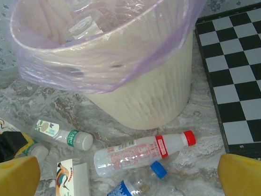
larger camera distance the bin at column 140, row 99 or the checkerboard at column 244, row 71 = the checkerboard
longest extent of the red-capped bottle at column 136, row 153 = 20.6 centimetres
required jaw opening for the red-capped bottle at column 136, row 153 = 5.3 centimetres
